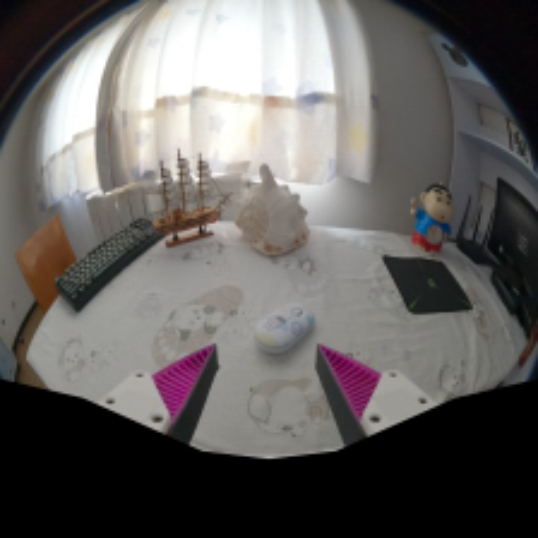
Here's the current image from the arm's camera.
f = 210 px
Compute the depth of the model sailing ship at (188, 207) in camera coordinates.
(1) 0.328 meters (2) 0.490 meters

(2) 0.490 meters

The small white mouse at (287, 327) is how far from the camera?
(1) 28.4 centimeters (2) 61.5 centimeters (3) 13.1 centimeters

(1) 28.4 centimeters

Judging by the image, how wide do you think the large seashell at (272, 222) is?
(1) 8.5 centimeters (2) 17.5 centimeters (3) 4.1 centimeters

(2) 17.5 centimeters

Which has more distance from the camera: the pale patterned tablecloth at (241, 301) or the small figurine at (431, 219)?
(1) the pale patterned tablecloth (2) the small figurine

(2) the small figurine

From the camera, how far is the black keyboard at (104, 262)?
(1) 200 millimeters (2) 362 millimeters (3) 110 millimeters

(2) 362 millimeters

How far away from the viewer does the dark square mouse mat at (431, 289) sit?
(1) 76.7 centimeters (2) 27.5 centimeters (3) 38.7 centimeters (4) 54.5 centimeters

(3) 38.7 centimeters

